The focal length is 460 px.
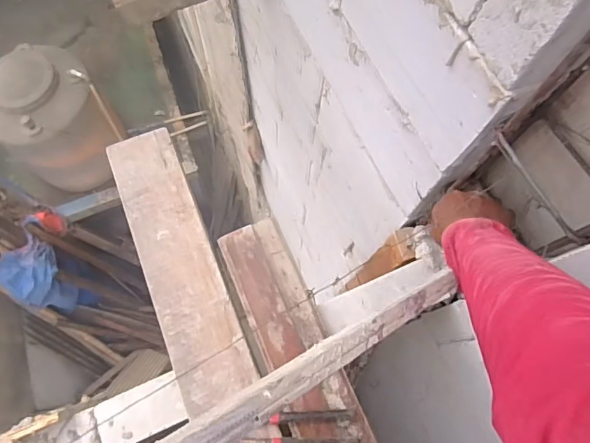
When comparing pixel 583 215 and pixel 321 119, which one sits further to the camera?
pixel 321 119

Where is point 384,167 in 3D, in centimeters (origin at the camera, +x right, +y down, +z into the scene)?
(15.8, -9.9, 83.1)

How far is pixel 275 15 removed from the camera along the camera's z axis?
1.056 m

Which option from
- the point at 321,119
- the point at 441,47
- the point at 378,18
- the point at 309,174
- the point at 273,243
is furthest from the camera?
the point at 309,174

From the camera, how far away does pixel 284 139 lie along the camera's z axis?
157.8cm

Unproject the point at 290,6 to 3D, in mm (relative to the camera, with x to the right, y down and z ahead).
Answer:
(-10, -452, 924)

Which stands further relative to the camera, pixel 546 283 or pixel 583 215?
pixel 583 215

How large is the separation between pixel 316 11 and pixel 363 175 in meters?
0.338

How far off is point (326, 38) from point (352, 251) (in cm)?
66.3

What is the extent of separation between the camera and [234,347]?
2.299 feet

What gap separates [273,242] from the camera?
773 mm

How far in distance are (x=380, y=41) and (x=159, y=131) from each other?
1.318 ft

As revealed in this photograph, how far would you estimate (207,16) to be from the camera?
1.675 m

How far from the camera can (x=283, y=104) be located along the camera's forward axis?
4.437ft

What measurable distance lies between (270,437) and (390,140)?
1.580 ft

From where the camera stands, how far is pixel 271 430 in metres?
0.675

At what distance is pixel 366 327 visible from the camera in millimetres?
376

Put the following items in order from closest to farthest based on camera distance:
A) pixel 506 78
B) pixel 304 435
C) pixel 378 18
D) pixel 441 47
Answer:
pixel 506 78, pixel 441 47, pixel 378 18, pixel 304 435

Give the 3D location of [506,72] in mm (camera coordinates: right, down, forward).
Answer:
(198, -142, 439)

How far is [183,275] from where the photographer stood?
0.724m

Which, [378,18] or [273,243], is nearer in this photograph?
[378,18]

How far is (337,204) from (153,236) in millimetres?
616

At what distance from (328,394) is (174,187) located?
0.401 meters
